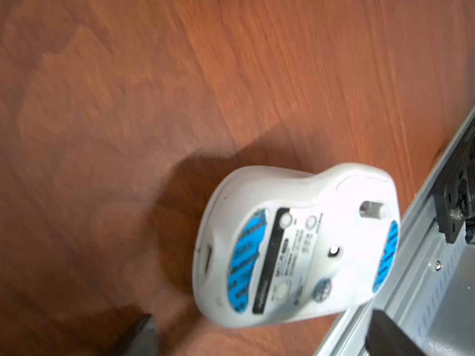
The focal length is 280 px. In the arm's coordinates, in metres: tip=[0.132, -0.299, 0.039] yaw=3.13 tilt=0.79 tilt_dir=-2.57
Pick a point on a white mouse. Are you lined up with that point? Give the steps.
White mouse: at (295, 243)
Going straight down, the gripper lands at: (266, 318)
Gap right in the picture ~ 0.009 m
Gap up in the picture ~ 0.024 m
Picture right, in the arm's axes = (cos(yaw), sin(yaw)) = (cos(3.13), sin(3.13)) = (-1.000, 0.012)
Picture up, in the arm's axes = (-sin(yaw), cos(yaw)) = (-0.012, -1.000)
Move = gap right * picture right + gap up * picture up = 0.009 * (-1.000, 0.012) + 0.024 * (-0.012, -1.000) = (-0.009, -0.024) m
Target = tip + move = (0.132, -0.299) + (-0.009, -0.024) = (0.123, -0.323) m
Length of the move = sqrt((-0.009)**2 + (-0.024)**2) = 0.026 m
Lined up (within 0.02 m)? 0.026 >= 0.02, so no
